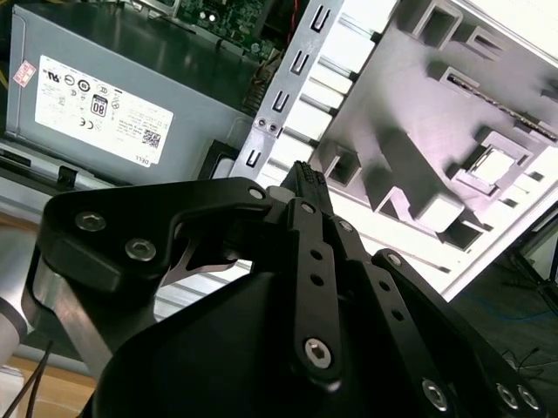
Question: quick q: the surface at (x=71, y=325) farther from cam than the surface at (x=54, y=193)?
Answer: no

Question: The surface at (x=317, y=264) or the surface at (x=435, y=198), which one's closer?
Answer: The surface at (x=317, y=264).

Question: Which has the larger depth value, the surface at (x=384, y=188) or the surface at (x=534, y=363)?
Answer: The surface at (x=534, y=363), by depth.

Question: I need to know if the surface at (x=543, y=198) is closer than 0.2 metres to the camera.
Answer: no

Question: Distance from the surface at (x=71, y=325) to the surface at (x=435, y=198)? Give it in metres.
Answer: Just about 0.233 metres.

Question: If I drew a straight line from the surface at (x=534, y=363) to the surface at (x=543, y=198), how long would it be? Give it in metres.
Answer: It's about 2.084 metres.

